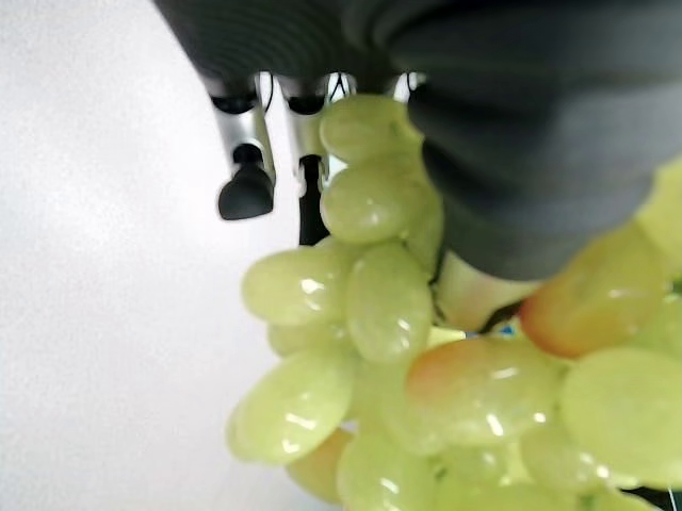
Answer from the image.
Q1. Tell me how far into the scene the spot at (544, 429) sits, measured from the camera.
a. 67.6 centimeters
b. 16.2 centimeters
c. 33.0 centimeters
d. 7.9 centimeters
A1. d

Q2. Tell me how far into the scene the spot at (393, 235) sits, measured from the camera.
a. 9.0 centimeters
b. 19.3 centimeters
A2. a

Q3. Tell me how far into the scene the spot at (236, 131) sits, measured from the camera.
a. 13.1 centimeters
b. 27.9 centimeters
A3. a

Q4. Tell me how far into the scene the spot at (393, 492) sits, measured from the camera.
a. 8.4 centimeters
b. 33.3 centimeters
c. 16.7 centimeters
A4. a

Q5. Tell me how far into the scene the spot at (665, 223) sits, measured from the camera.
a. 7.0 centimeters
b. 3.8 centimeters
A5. a

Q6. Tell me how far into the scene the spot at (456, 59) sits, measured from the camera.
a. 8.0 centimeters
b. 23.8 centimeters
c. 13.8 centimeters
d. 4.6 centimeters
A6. d

